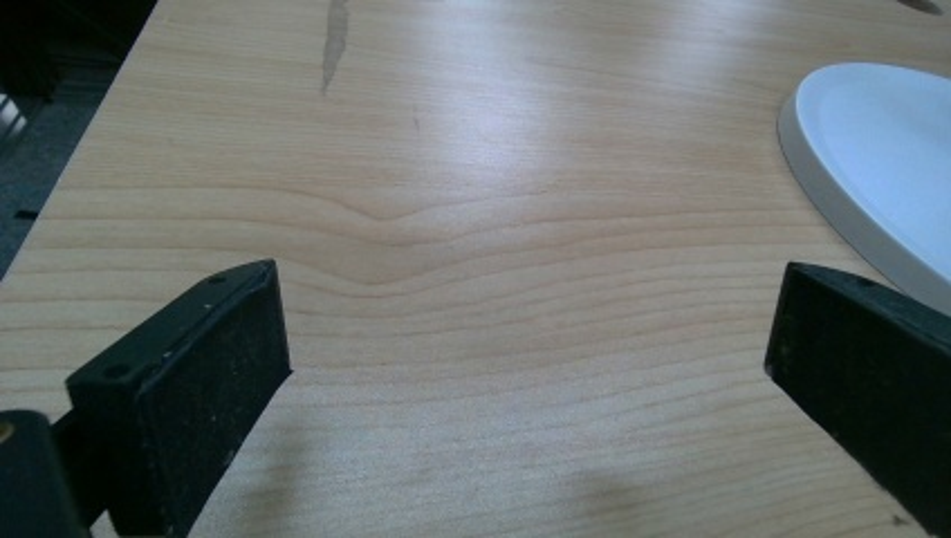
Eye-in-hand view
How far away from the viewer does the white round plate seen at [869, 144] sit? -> I'd say 21.6 cm.
